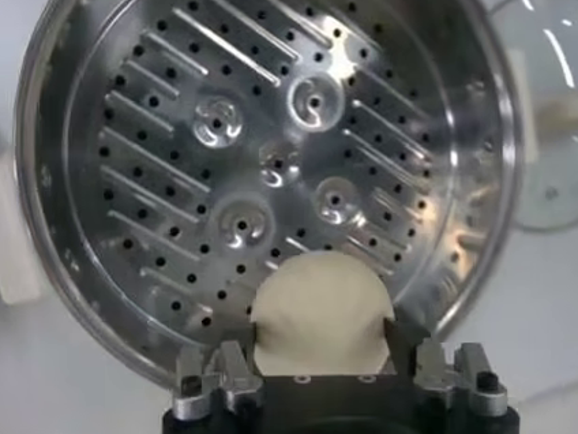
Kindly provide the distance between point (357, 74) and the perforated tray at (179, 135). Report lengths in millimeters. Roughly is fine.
137 millimetres
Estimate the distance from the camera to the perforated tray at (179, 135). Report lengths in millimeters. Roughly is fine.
311 millimetres
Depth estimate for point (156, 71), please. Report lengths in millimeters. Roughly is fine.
304 millimetres
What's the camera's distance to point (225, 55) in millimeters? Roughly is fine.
313 millimetres
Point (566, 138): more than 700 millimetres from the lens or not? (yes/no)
no
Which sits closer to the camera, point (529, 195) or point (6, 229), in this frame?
point (6, 229)
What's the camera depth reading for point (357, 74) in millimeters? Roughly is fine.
333 millimetres
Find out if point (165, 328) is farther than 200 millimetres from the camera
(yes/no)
yes
